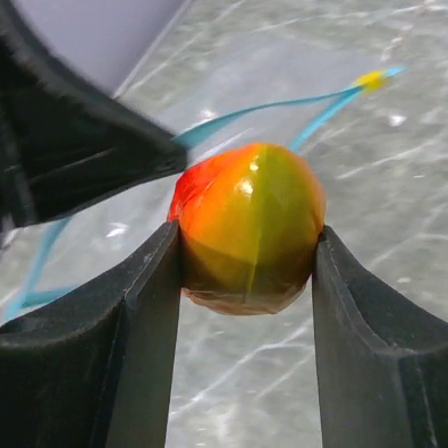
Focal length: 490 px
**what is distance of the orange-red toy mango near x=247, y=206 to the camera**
That's 11.7 cm.

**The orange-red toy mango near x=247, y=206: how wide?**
3.7 cm or so.

